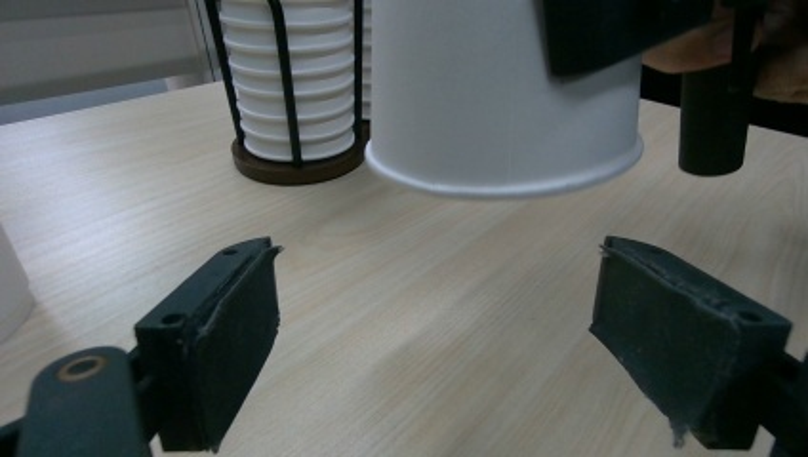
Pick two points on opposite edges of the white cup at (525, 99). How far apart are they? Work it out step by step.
True size: about 7.3 cm
Opposite edges: (372, 99), (637, 99)
Size in the image = 637 - 372 = 265 px
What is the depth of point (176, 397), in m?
0.064
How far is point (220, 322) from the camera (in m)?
0.070
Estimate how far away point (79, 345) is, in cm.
18.1
